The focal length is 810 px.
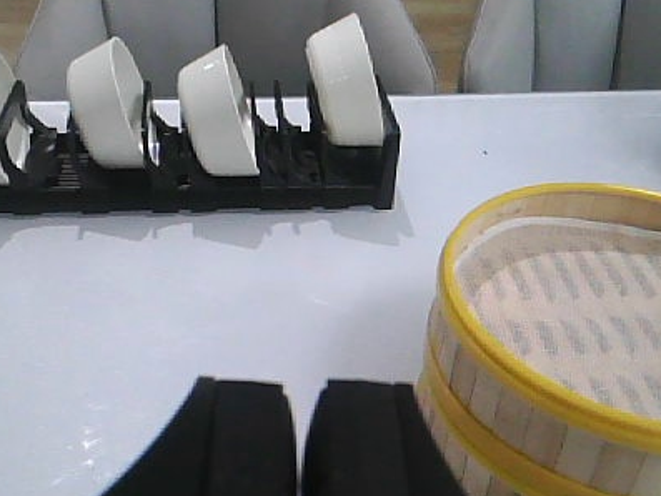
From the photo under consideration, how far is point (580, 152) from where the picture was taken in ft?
2.784

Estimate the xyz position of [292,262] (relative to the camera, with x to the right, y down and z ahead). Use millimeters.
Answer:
(-32, 12, 674)

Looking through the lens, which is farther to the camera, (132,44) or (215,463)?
(132,44)

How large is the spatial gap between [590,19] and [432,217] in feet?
1.659

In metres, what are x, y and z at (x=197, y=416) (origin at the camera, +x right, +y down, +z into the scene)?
(-0.017, 0.022, 0.103)

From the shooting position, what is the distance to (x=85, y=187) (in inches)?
27.61

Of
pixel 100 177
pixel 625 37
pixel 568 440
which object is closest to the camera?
pixel 568 440

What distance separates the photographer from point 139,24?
0.971m

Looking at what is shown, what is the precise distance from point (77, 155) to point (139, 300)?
0.187 metres

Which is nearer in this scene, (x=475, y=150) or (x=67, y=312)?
(x=67, y=312)

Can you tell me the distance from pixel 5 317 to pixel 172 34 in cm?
50.4

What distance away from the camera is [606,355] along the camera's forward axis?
1.516 ft

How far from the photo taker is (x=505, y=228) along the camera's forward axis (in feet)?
1.660

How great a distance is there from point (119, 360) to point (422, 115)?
466mm

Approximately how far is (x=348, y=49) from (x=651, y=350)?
0.351 meters

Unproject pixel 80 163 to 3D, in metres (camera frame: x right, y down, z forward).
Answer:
(-0.223, -0.075, 0.723)

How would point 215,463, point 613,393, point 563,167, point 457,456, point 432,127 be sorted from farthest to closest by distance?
point 432,127
point 563,167
point 457,456
point 613,393
point 215,463

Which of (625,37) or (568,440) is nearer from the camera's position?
(568,440)

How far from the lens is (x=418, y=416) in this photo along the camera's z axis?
107 mm

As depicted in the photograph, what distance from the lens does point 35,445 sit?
1.664 ft

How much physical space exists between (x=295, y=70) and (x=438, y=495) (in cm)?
95.4

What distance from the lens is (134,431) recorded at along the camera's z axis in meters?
0.521

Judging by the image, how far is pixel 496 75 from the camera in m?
1.009
